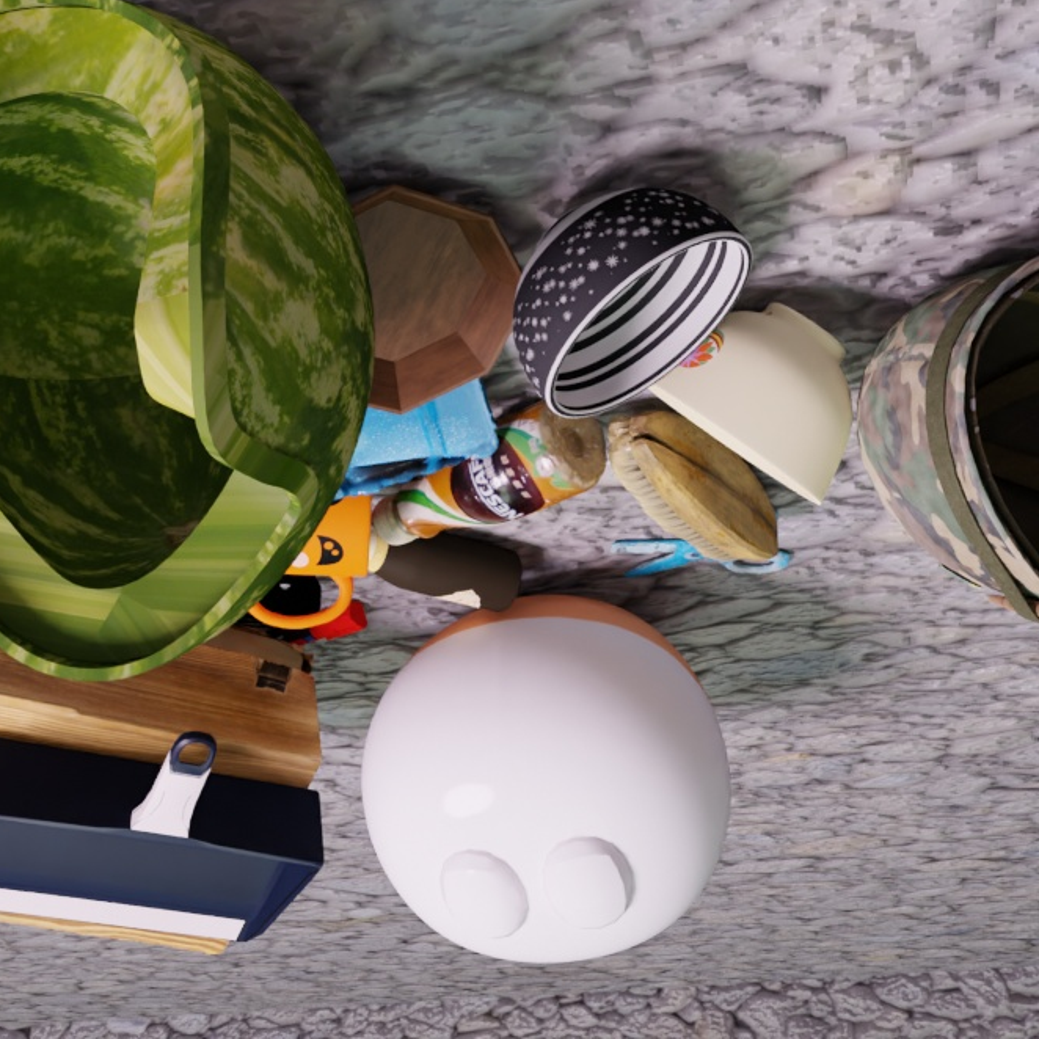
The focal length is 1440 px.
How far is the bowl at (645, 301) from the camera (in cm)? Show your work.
Edge pixels: (531, 385), (727, 218)
Real span parallel to the image plane ≈ 12.3 cm
Span in the image = √((727 − 531)² + (385 − 218)²) = 257 px
Depth = focal length × real span / span in the image = 1440 × 12.3 / 257 = 68.9 cm
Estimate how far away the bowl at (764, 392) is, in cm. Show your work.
Edge pixels: (656, 381), (825, 498)
Real span parallel to the image plane ≈ 10.8 cm
Span in the image = √((825 − 656)² + (498 − 381)²) = 206 px
Depth = focal length × real span / span in the image = 1440 × 10.8 / 206 = 75.5 cm
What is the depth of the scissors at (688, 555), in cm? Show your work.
Edge pixels: (611, 551), (791, 551)
Real span parallel to the image plane ≈ 12.7 cm
Span in the image = 791 − 611 = 180 px
Depth = focal length × real span / span in the image = 1440 × 12.7 / 180 = 101.6 cm
